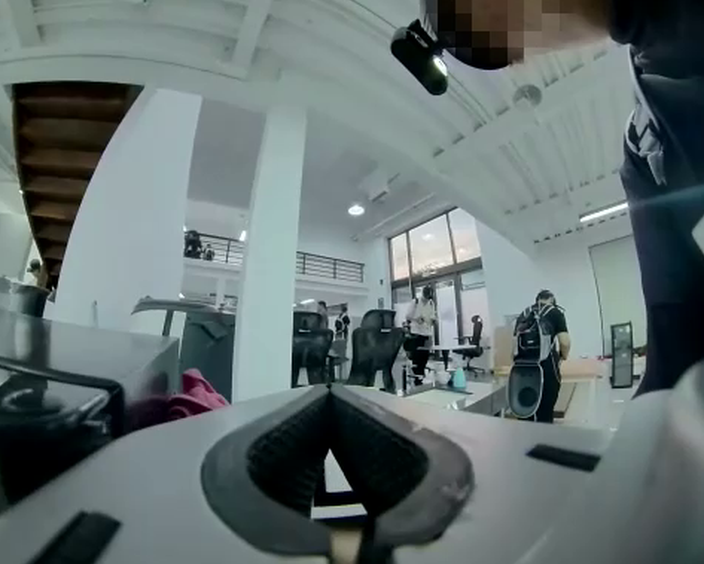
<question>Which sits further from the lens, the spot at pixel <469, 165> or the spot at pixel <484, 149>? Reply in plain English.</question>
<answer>Farther: the spot at pixel <469, 165></answer>
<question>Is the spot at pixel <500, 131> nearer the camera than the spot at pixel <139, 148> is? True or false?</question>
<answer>false</answer>
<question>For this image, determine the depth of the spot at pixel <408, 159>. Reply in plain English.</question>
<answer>That's 1.83 metres.</answer>
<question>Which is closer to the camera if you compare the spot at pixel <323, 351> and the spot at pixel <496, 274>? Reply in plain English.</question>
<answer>Closer: the spot at pixel <323, 351></answer>
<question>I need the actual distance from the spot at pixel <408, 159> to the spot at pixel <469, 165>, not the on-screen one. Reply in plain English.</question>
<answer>Straight line: 0.91 metres.</answer>
